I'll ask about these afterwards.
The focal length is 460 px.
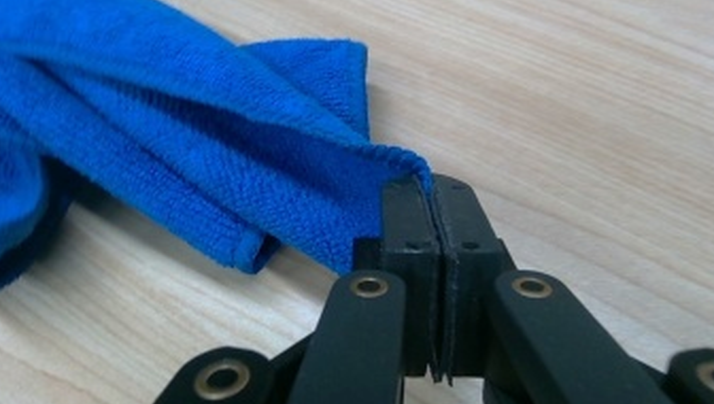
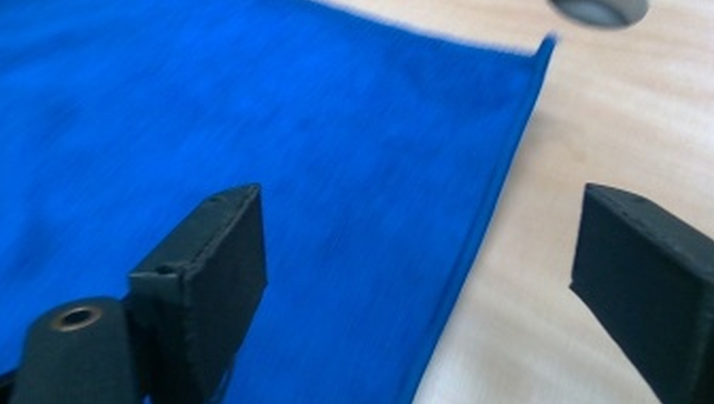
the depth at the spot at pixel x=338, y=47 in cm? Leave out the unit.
20.4
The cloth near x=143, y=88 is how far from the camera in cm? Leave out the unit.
19.8
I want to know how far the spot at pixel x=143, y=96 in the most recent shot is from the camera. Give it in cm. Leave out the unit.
19.6
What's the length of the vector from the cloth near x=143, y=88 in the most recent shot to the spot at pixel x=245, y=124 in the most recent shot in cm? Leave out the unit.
5.0
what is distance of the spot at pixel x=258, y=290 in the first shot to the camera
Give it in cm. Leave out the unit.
14.0
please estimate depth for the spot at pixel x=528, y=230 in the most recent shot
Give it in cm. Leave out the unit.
15.8
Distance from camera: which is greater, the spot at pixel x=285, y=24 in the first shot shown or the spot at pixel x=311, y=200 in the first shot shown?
spot at pixel x=285, y=24 in the first shot shown
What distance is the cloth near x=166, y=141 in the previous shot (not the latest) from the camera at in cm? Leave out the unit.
15.2
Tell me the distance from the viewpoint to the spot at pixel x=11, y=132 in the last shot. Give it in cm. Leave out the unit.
18.9
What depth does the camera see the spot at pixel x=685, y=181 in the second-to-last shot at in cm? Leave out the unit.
13.5
